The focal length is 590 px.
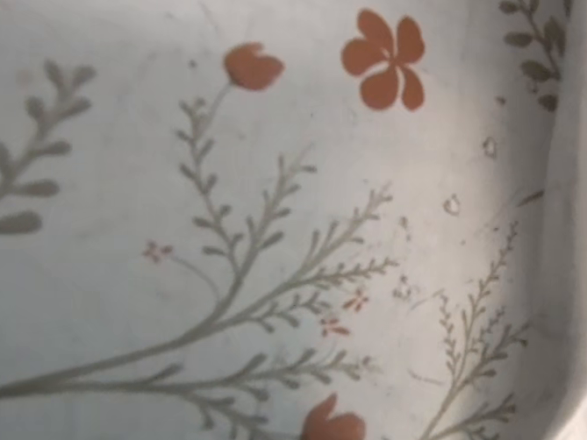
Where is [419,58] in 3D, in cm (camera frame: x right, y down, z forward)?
(2.3, -2.7, 10.9)

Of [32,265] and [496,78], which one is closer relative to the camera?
[32,265]

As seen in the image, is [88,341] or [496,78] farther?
[496,78]

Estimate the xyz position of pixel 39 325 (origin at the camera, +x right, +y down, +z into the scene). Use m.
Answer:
(-0.031, 0.014, 0.088)

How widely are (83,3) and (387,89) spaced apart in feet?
0.146

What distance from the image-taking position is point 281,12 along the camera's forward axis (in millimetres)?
103

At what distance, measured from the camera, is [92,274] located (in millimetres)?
90

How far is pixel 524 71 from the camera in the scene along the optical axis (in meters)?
0.115

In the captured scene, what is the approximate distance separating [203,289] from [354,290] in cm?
2.3

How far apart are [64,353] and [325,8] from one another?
0.063 metres

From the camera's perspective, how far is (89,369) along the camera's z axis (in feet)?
0.289

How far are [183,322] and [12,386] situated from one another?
21mm

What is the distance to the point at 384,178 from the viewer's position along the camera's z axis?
104 millimetres

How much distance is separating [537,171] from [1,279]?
0.089 metres

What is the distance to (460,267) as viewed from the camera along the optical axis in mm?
106

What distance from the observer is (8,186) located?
0.294 ft

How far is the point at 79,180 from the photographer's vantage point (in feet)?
0.301

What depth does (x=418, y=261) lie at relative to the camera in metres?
0.104

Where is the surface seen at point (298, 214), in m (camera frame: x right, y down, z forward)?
(0.002, -0.001, 0.099)
